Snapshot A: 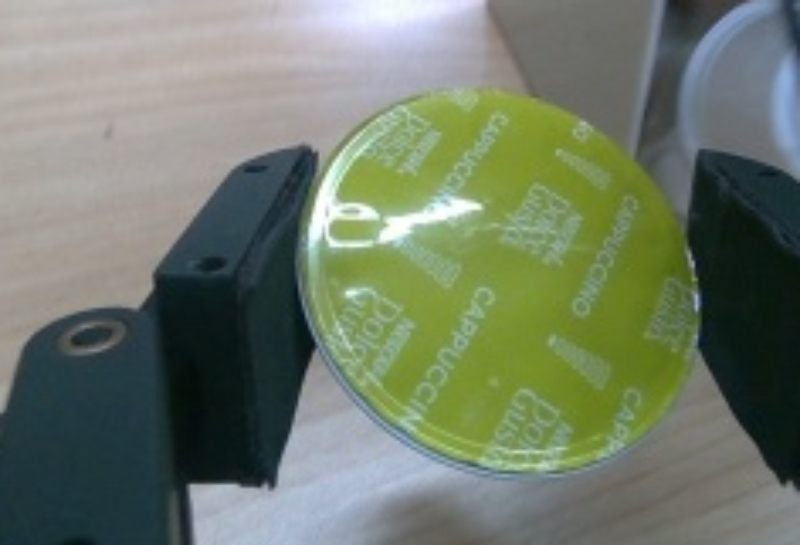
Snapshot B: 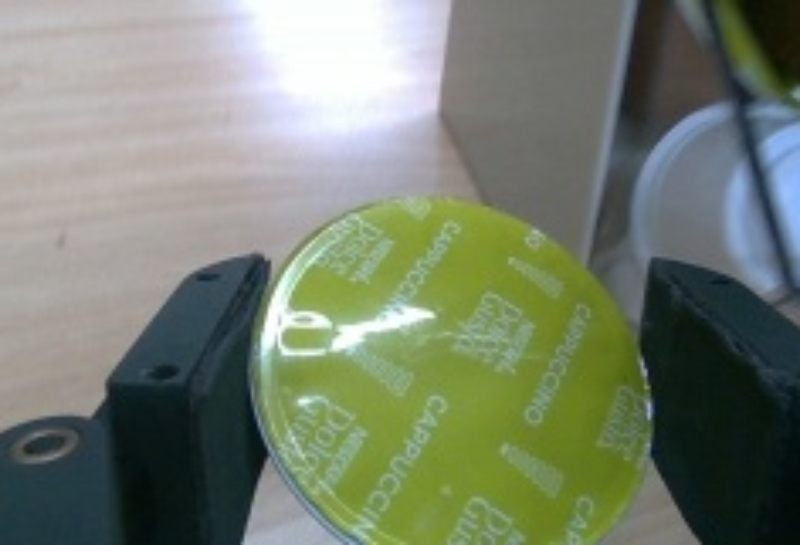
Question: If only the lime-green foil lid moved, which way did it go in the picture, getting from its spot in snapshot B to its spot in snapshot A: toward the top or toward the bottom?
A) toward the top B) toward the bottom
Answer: A

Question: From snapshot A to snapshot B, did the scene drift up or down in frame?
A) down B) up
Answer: A

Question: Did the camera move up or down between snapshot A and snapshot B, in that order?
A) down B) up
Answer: B

